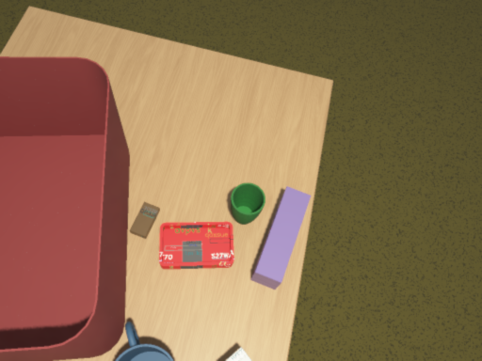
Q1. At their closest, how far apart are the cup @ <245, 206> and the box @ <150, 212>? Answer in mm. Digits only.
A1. 125

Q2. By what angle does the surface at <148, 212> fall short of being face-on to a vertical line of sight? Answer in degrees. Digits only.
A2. 0

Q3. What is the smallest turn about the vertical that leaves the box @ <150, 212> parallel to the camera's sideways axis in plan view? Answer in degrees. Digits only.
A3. 70

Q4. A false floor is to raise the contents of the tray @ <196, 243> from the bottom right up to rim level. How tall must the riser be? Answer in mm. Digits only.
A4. 19

